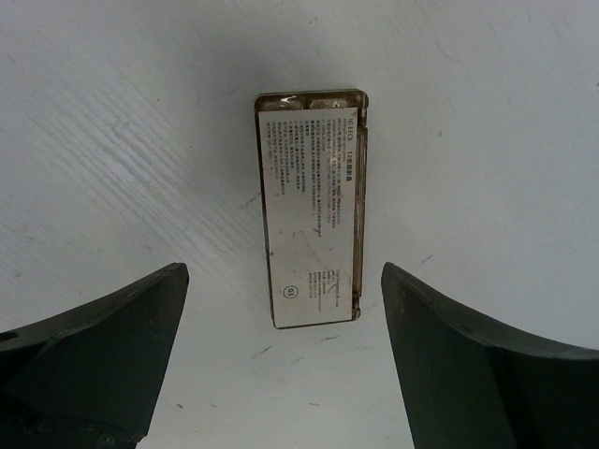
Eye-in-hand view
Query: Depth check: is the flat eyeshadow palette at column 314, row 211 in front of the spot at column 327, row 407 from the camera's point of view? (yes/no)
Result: Yes
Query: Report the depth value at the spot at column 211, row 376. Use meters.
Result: It's about 0.238 m away.
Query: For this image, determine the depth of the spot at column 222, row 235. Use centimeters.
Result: Looks like 19.6 cm.
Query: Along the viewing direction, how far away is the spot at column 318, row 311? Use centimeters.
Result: Maybe 21.2 cm.
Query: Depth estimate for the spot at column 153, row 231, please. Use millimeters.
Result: 190 mm from the camera.
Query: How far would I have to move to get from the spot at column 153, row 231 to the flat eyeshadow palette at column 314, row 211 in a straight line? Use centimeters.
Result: Approximately 8.3 cm.
